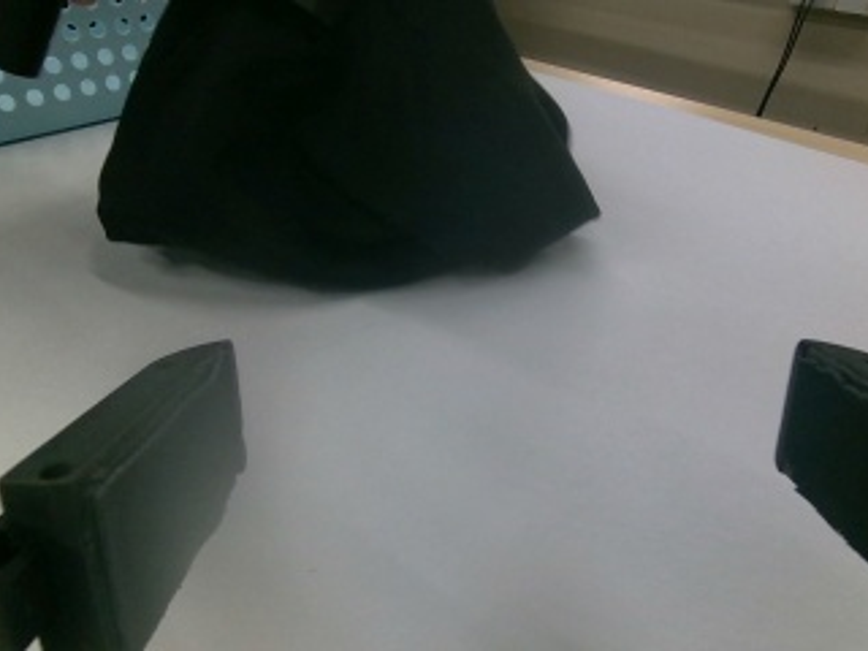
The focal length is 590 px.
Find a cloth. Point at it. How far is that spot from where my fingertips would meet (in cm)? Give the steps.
Where the fingertips would meet: pixel (504, 359), depth: about 11.2 cm
Cloth: pixel (348, 139), depth: about 22.1 cm
Forward = object depth - fingertip depth = 22.1 - 11.2 = 10.9 cm
Right of the fingertips: about -5.0 cm
Down from the fingertips: about -7.6 cm
Straight-line distance = sqrt(forward^2 + right^2 + down^2) = sqrt(10.9^2 + (-5.0)^2 + (-7.6)^2) = 14.2 cm
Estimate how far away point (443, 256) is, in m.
0.253
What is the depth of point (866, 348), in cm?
22.3
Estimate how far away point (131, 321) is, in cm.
22.5
